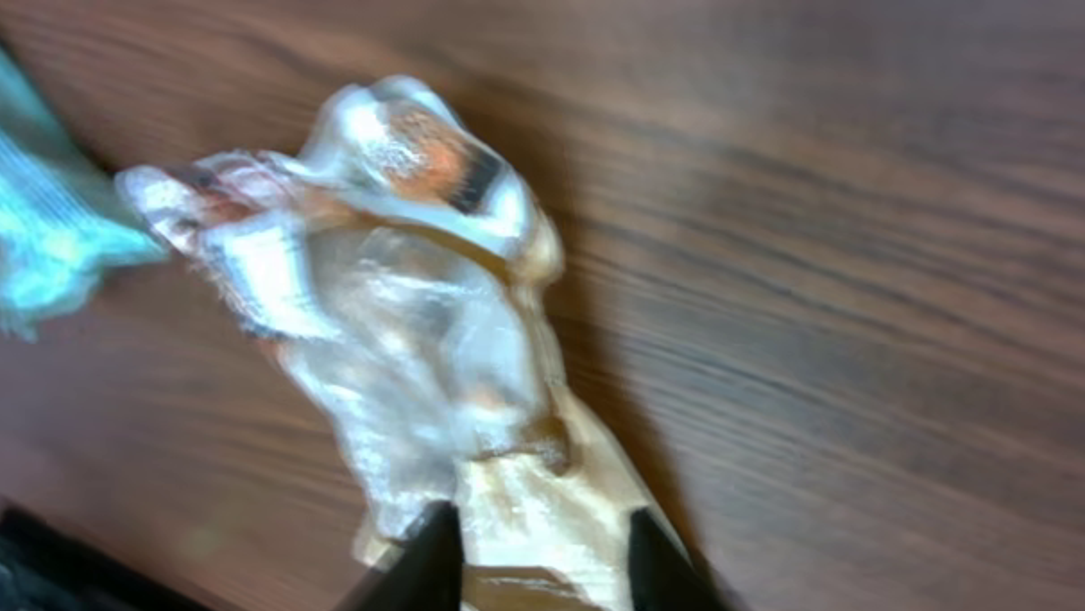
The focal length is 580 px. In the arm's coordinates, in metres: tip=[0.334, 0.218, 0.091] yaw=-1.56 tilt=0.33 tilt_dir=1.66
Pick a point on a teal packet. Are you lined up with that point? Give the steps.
Teal packet: pixel (67, 233)
Going straight down, the gripper lands at: (663, 303)
Offset right in the picture ≈ -0.218 m
Offset up in the picture ≈ 0.008 m
Picture right, in the arm's axes = (cos(yaw), sin(yaw)) = (cos(-1.56), sin(-1.56)) = (0.011, -1.000)
Picture up, in the arm's axes = (-sin(yaw), cos(yaw)) = (1.000, 0.011)
Move = offset right × picture right + offset up × picture up = -0.218 × (0.011, -1.000) + 0.008 × (1.000, 0.011) = (0.006, 0.218) m
Goal = tip + move = (0.334, 0.218) + (0.006, 0.218) = (0.340, 0.436) m
Length of the move = √(0.006² + 0.218²) = 0.218 m
Lined up (within 0.02 m)? 0.218 ≥ 0.02, so no
